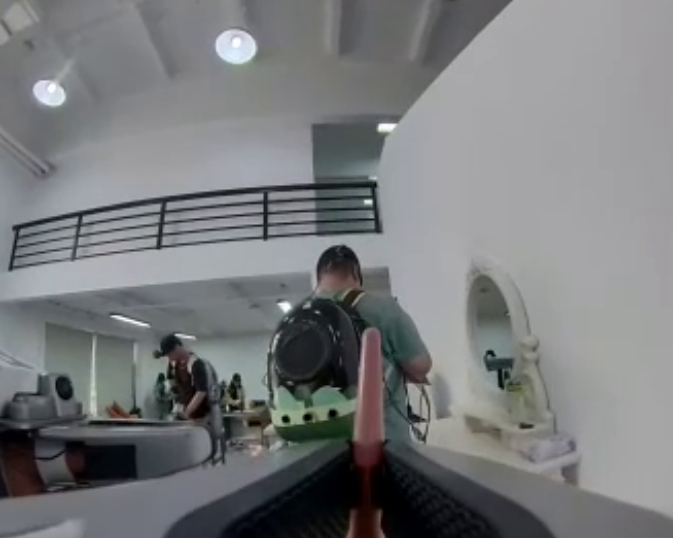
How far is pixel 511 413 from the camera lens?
1016 mm

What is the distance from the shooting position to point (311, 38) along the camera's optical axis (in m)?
4.598

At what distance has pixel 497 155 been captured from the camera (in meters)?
1.299

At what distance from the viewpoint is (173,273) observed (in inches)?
154.39

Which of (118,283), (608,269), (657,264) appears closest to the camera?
(657,264)

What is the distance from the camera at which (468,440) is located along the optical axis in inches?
47.31

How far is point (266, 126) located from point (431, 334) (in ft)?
13.276

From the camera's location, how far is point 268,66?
495.0 centimetres

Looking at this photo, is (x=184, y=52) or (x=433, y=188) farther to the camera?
(x=184, y=52)

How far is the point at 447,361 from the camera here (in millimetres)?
1969

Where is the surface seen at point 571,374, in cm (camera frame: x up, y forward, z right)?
(-35.2, 84.7, 80.0)

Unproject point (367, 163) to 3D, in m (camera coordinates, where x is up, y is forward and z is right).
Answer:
(1.923, 5.543, 0.537)

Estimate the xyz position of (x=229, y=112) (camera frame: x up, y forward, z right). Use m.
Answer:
(2.525, 4.740, -1.752)

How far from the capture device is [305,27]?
4402mm

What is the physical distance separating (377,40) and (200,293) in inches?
194.85

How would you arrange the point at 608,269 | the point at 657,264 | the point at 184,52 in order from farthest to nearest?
the point at 184,52, the point at 608,269, the point at 657,264

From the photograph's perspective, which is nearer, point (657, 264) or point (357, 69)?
point (657, 264)

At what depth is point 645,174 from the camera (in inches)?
21.91

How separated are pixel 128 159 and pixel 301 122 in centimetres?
284.6

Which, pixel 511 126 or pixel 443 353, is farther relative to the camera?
pixel 443 353

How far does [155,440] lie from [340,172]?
5642 millimetres

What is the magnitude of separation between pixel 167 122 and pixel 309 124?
7.801ft

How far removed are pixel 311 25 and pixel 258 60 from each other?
1.120 metres
